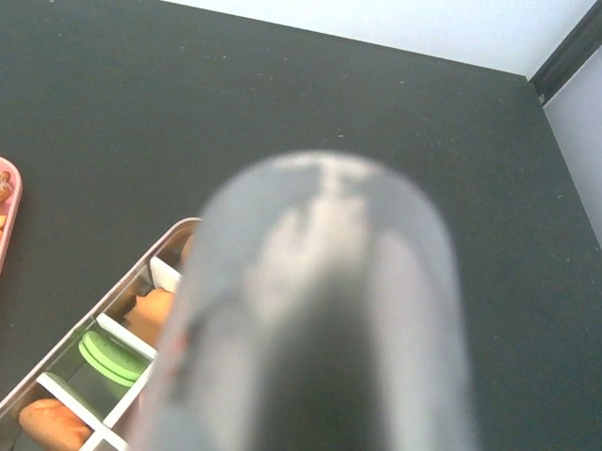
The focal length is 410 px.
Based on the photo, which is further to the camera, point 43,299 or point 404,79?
point 404,79

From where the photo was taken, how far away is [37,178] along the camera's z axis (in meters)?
0.326

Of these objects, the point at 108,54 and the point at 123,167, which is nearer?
the point at 123,167

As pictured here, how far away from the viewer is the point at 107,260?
0.304 meters

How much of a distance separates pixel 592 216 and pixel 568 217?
0.293 ft

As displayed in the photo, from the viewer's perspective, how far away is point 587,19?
1.717 feet

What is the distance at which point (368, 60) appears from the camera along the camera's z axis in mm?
516

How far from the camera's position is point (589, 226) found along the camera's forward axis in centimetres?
44.3

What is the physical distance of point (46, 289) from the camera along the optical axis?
283 millimetres

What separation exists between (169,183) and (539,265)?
354 mm

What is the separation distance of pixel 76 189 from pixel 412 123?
0.353 metres

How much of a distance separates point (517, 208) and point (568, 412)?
0.198m

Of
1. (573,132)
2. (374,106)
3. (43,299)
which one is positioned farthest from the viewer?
(573,132)

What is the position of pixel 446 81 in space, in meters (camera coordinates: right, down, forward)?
(0.186, -0.185, 0.529)

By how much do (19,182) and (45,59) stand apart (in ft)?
0.545

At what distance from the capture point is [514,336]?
0.348m

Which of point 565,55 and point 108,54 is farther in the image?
point 565,55

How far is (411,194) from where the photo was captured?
41.0cm

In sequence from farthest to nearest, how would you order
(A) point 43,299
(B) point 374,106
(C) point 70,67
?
(B) point 374,106
(C) point 70,67
(A) point 43,299

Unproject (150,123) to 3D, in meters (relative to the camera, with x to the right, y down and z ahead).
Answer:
(-0.144, -0.098, 0.384)

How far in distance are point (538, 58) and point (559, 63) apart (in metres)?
0.030

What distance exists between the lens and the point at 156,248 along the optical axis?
10.18 inches

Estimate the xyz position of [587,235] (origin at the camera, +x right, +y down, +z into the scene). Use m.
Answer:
(0.300, 0.010, 0.435)
